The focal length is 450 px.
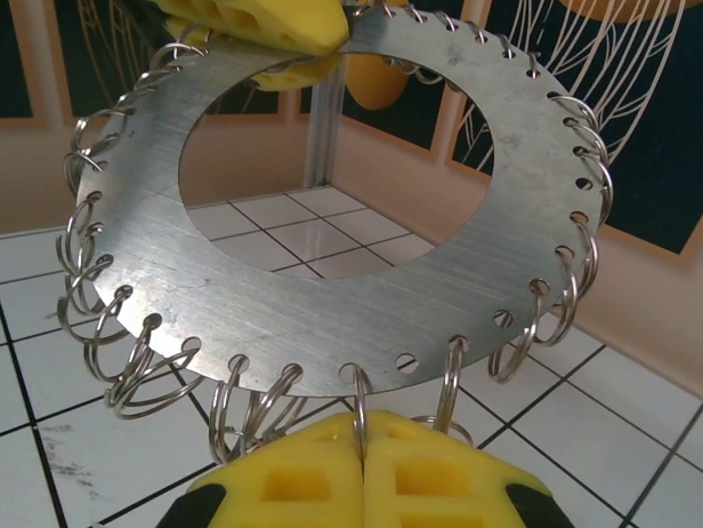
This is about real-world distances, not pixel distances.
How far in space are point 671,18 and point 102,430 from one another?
605mm

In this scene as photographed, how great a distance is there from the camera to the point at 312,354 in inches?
3.69

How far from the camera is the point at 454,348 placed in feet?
0.305

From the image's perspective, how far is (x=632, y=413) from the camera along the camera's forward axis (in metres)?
0.405

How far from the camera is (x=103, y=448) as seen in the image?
0.999ft

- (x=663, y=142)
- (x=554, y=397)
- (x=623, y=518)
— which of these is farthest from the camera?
(x=663, y=142)

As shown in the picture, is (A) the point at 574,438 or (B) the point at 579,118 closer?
(B) the point at 579,118

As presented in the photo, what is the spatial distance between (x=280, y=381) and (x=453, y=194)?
1.973 feet

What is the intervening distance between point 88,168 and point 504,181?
0.365ft

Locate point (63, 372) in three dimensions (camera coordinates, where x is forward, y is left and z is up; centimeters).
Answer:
(35.7, 23.0, -8.6)

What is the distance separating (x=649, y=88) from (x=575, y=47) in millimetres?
93

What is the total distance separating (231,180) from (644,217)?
59.4 cm

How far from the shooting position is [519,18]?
53.5 centimetres

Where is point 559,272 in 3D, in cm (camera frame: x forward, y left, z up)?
(10.2, -4.7, -0.2)

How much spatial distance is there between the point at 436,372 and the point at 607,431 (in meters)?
0.375

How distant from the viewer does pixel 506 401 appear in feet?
1.302

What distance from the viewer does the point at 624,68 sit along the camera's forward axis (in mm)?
461

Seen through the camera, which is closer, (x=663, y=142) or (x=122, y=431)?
(x=122, y=431)

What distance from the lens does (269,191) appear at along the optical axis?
82.3 centimetres

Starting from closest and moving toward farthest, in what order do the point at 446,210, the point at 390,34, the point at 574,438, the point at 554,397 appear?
the point at 390,34
the point at 574,438
the point at 554,397
the point at 446,210

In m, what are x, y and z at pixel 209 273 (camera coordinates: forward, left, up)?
(0.104, 0.033, -0.002)

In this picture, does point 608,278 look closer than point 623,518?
No

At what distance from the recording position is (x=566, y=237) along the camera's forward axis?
4.20 inches
